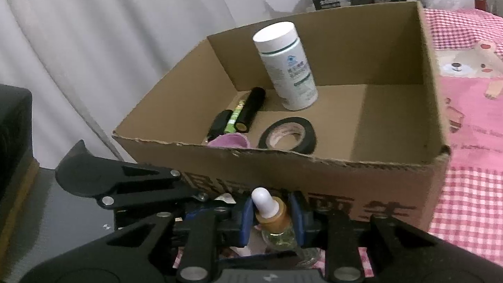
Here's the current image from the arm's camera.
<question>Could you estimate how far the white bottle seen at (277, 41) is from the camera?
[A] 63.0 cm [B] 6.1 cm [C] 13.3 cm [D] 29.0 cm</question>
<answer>D</answer>
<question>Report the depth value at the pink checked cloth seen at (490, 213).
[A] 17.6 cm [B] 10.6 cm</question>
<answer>A</answer>
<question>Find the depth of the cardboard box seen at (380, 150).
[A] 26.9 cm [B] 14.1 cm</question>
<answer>A</answer>
